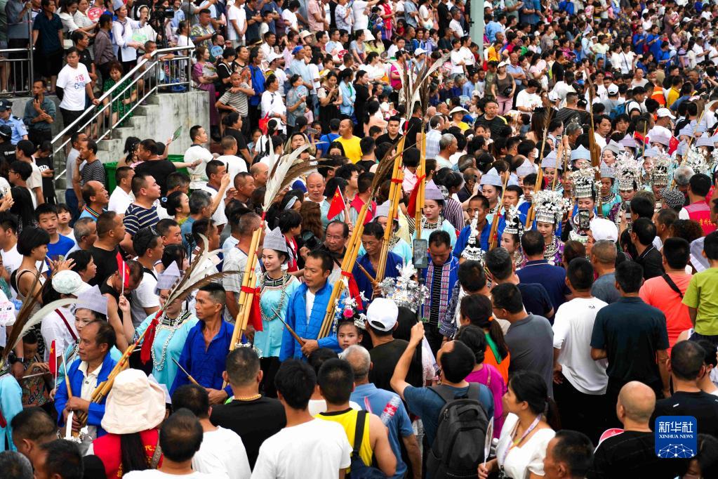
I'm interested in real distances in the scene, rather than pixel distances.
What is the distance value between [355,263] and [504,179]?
3.24 metres

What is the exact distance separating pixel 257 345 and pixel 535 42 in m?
19.4

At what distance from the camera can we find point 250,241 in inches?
291

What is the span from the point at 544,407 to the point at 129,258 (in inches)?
180

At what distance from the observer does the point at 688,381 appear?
538 centimetres

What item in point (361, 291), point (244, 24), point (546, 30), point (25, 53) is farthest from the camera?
point (546, 30)

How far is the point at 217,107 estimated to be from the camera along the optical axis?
1571 cm

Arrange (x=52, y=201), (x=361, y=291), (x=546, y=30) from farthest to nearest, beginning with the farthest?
(x=546, y=30) > (x=52, y=201) > (x=361, y=291)

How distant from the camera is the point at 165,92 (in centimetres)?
1594

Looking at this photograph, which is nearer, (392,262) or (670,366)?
(670,366)

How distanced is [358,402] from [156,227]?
3240 millimetres

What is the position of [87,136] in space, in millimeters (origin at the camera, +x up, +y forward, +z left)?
(1269, 12625, 3351)

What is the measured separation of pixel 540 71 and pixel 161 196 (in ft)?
43.4

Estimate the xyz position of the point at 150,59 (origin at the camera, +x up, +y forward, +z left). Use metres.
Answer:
(2.68, 15.26, 3.11)

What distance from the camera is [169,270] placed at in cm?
678

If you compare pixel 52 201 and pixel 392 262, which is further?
pixel 52 201

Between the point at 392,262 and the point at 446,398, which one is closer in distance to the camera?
the point at 446,398

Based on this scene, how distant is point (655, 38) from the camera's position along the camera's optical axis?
97.9 ft

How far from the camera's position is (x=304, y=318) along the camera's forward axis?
22.2 feet

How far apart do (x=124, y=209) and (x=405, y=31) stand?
543 inches

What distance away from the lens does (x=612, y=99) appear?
65.9 feet

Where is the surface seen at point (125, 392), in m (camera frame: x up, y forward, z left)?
(-0.71, 4.77, 1.09)

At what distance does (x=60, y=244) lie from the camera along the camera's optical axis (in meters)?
8.35
